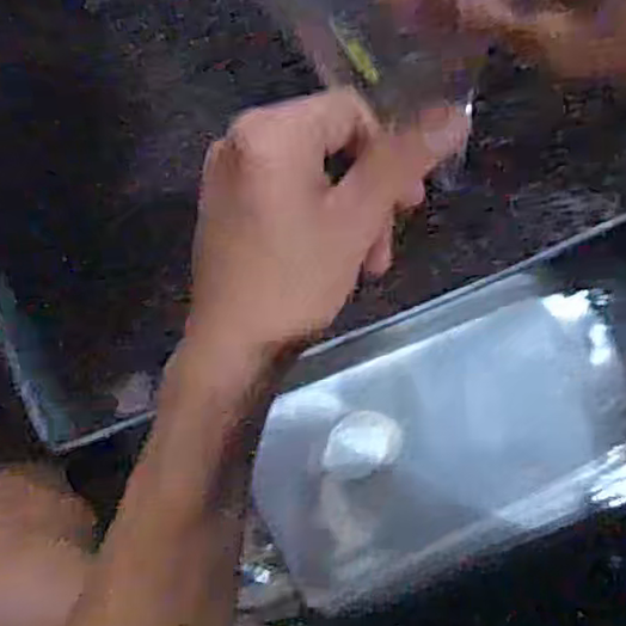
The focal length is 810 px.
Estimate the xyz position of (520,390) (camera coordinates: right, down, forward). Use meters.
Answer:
(0.127, 0.048, 0.502)

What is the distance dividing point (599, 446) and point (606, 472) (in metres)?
0.016

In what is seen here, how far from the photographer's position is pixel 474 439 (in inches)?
19.63

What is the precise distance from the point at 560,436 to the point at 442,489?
7.8 cm

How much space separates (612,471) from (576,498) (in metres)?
0.026

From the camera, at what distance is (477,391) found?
1.655 ft

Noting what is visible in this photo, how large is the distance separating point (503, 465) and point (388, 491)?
2.84 inches

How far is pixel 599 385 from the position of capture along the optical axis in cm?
49.3

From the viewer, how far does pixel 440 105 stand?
306mm

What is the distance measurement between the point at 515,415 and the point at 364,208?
0.789ft

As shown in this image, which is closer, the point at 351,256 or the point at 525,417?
the point at 351,256

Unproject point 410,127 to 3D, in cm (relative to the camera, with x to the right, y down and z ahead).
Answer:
(3.6, -6.8, 30.7)

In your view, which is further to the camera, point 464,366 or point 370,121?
point 464,366

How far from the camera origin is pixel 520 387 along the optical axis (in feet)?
1.647

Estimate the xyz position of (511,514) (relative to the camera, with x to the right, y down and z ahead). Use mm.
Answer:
(118, 119, 479)

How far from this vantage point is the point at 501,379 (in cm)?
50.4

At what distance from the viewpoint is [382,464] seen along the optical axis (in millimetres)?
486

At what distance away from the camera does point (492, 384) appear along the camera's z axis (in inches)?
19.86

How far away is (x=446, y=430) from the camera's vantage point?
1.642ft

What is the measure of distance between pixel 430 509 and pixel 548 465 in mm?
76

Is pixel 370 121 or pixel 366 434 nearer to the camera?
pixel 370 121
